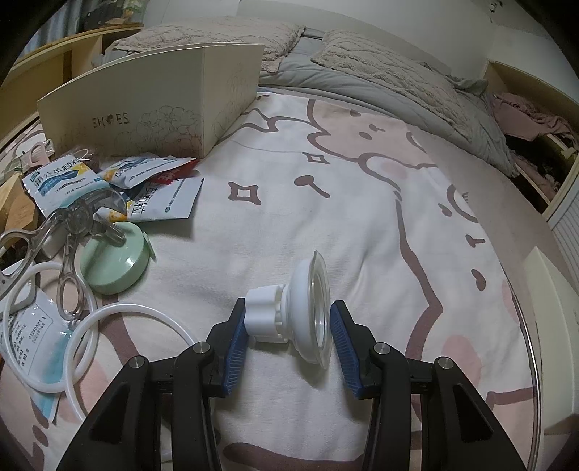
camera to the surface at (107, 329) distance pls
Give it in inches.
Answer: about 3.2 in
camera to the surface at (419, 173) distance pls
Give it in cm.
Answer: about 27.3 cm
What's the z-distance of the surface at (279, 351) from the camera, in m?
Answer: about 0.099 m
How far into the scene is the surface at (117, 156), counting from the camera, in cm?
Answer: about 18.2 cm
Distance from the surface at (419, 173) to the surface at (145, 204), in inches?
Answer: about 13.0 in
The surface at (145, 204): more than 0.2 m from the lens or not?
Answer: no
